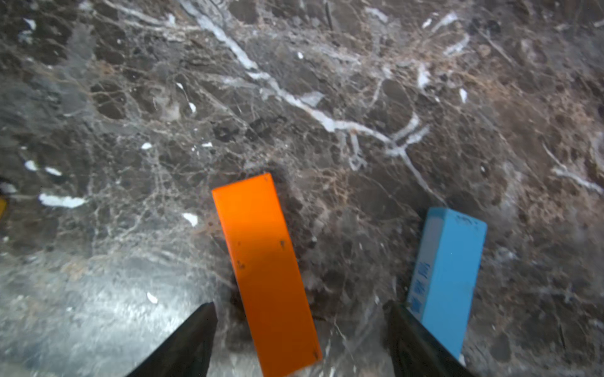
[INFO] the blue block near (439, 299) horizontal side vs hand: right
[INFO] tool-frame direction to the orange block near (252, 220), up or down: up
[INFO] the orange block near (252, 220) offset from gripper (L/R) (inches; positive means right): -0.9
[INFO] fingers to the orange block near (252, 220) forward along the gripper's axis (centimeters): 2.2
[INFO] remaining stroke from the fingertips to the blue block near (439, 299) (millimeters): 16
